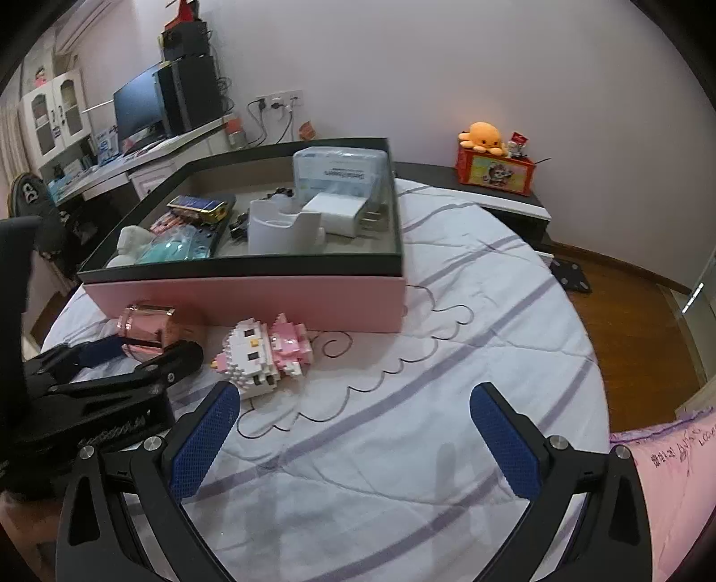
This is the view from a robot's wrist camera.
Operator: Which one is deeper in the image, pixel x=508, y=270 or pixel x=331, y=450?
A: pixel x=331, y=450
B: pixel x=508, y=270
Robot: B
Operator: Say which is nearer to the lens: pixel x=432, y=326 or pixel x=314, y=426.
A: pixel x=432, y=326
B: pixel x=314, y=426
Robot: B
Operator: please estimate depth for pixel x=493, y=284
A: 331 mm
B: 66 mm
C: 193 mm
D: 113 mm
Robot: C
